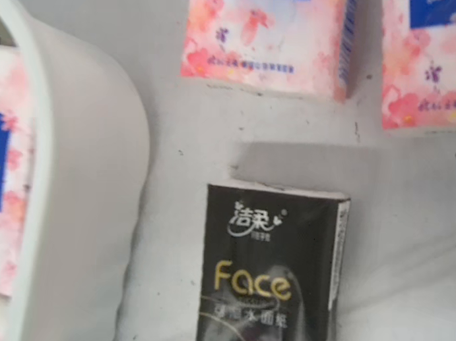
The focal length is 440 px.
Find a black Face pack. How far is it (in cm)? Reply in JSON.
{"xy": [275, 232], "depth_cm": 13.8}
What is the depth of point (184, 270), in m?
0.175
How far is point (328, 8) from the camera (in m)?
0.126
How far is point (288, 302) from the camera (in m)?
0.136
